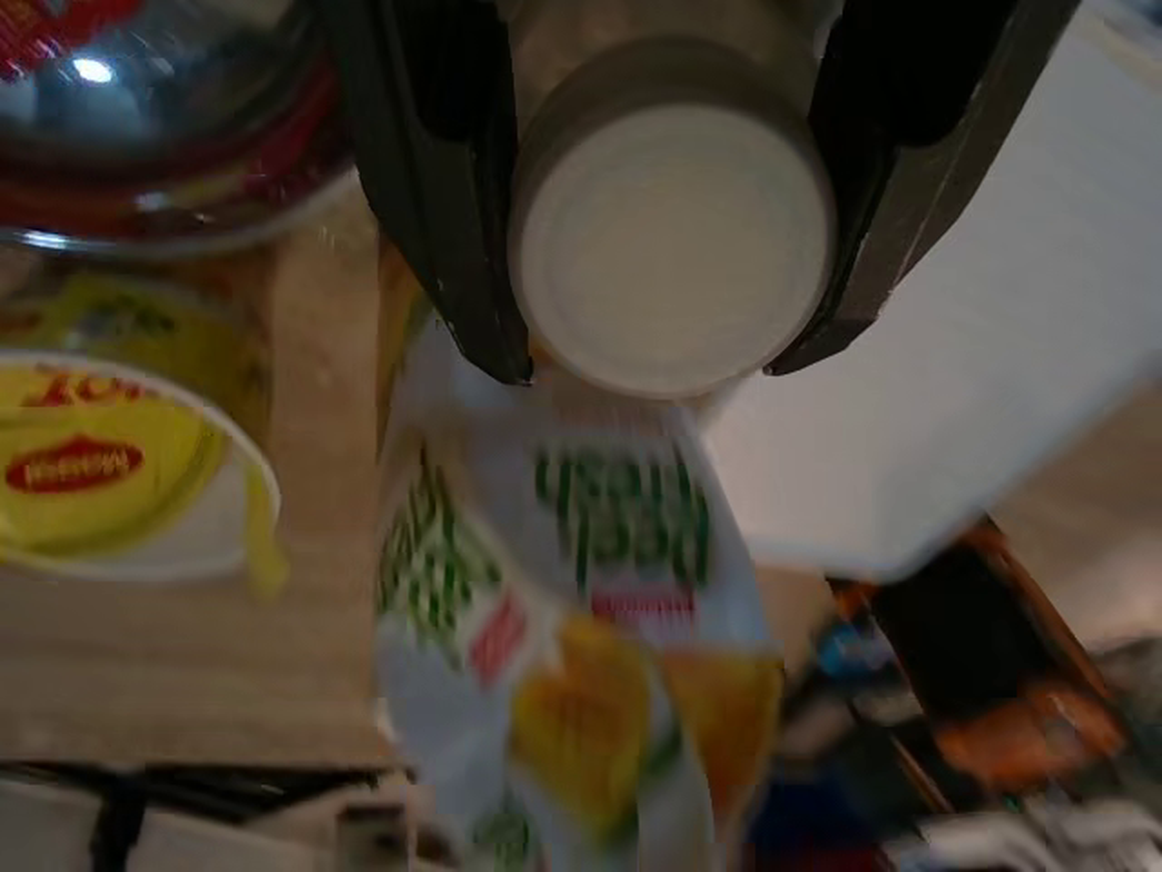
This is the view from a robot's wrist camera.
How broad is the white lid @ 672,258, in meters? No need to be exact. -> 0.03 m
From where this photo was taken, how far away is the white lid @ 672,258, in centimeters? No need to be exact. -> 8 cm
